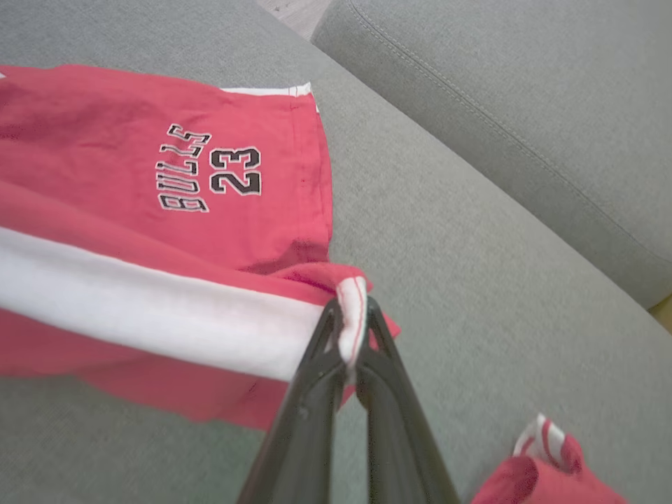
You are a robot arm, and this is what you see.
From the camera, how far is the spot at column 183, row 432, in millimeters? It's about 171 millimeters away.
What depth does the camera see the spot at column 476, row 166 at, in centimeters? Maybe 40.3 centimeters.
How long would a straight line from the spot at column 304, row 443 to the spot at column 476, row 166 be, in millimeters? It comes to 406 millimeters.
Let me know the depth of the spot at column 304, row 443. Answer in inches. 2.3 inches or so.
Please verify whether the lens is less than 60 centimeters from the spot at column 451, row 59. yep
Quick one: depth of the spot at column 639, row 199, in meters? Maybe 0.364 meters.
